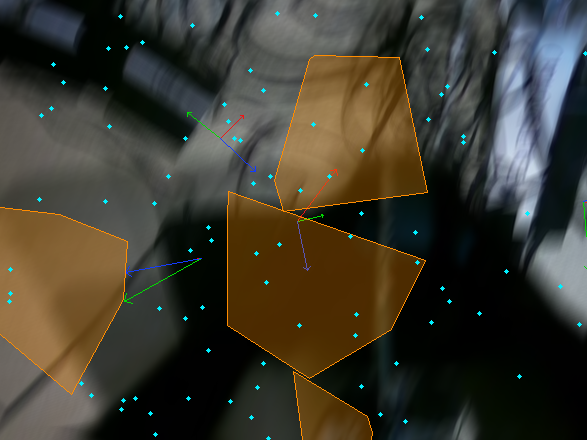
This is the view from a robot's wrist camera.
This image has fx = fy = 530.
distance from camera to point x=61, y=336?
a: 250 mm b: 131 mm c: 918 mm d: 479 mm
c
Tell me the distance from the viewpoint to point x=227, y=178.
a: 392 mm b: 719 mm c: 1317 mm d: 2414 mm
b
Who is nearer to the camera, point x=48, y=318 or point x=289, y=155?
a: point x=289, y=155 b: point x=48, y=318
a
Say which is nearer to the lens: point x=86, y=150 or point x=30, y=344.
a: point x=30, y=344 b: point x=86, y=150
b
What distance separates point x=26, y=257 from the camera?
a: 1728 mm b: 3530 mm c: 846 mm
c
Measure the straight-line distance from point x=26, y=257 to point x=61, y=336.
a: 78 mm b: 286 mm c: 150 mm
c
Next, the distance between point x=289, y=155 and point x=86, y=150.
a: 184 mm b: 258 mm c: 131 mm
b
